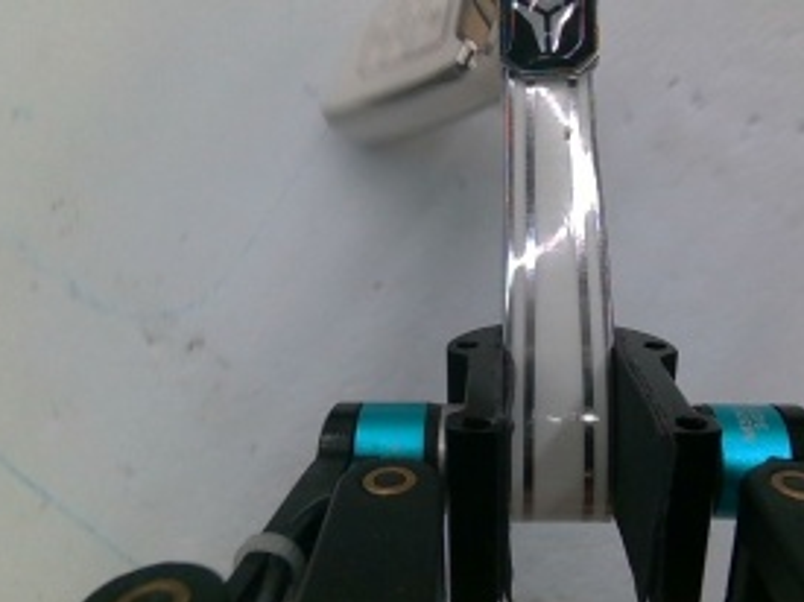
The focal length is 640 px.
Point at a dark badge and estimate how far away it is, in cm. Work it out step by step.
Location: (533, 51)
Edge pixels: (501, 37), (594, 37)
Span in the image = 594 - 501 = 93 px
Actual span ≈ 1.6 cm
Distance from the camera = focal length · actual span / span in the image = 640 · 1.6 / 93 = 11.0 cm
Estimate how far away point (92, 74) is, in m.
0.20
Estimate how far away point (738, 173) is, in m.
0.18
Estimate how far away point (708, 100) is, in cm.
18.3
